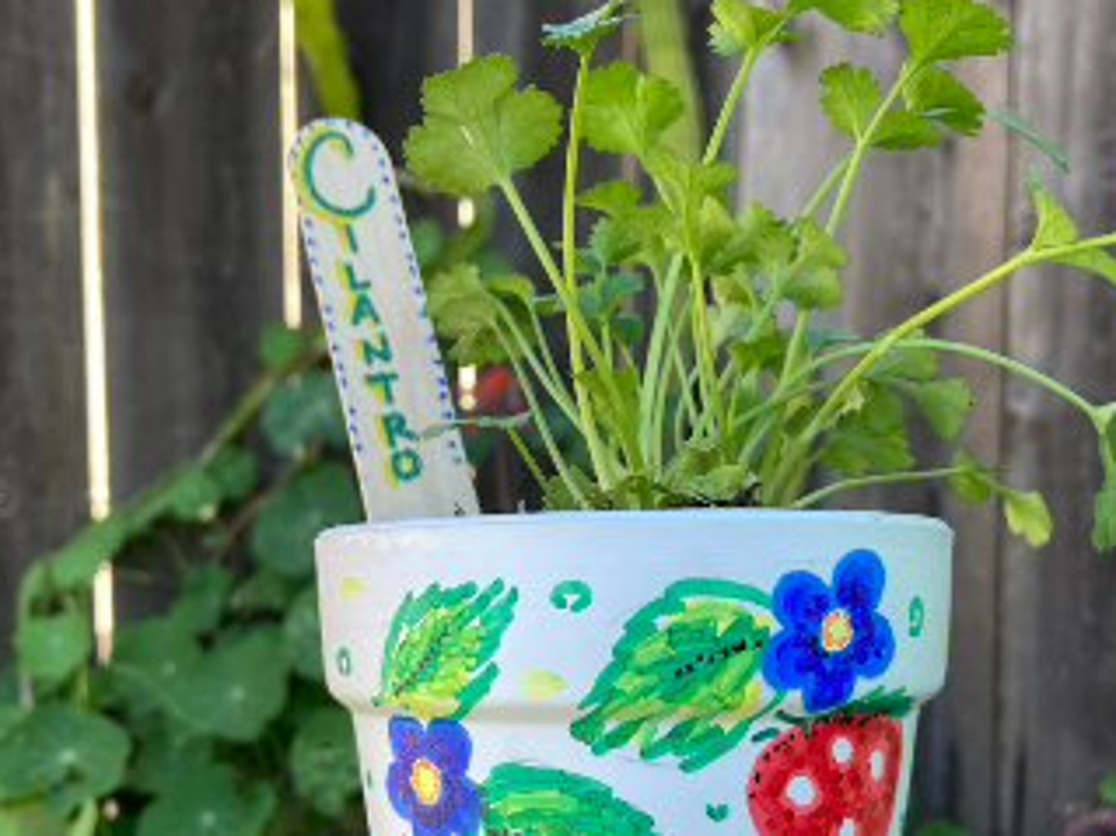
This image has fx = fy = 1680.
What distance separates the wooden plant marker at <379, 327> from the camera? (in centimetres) Estimated at 28.6 centimetres.
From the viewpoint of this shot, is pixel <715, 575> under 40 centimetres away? Yes.
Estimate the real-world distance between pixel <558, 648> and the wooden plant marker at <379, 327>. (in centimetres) Just about 8.0 centimetres.
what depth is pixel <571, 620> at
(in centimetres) 23.2 centimetres from the camera.
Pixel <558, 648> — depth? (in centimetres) It's about 23.2 centimetres away.
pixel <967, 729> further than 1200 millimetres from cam No.
